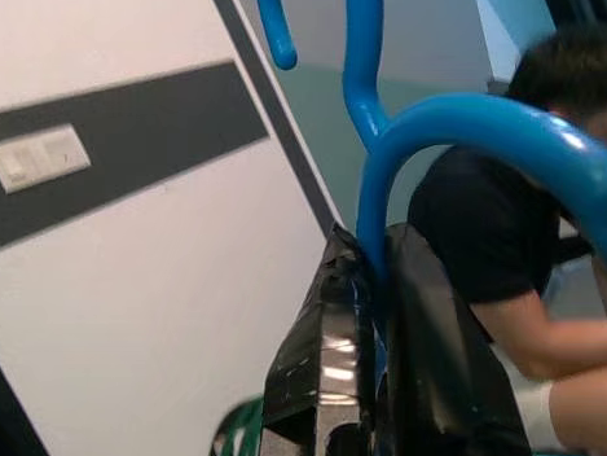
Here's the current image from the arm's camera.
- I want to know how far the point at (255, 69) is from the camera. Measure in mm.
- 1413 millimeters, roughly.
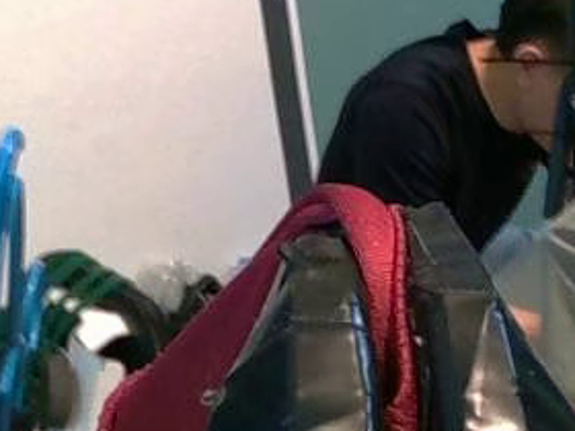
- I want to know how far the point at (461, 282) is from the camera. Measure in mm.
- 84 millimeters, roughly.
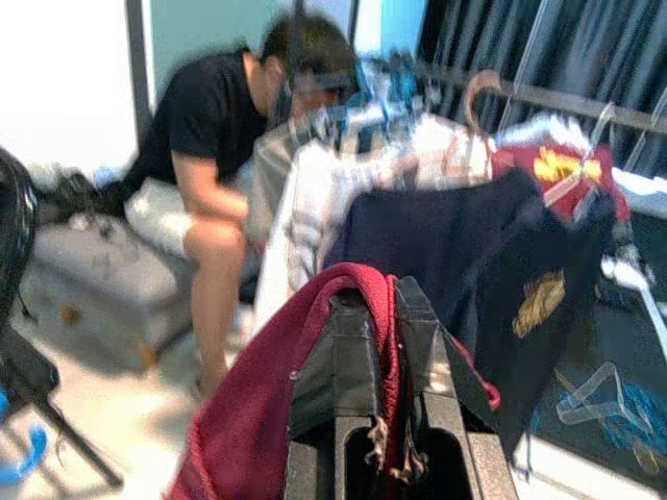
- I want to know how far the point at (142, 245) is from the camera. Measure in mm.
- 1009 millimeters, roughly.
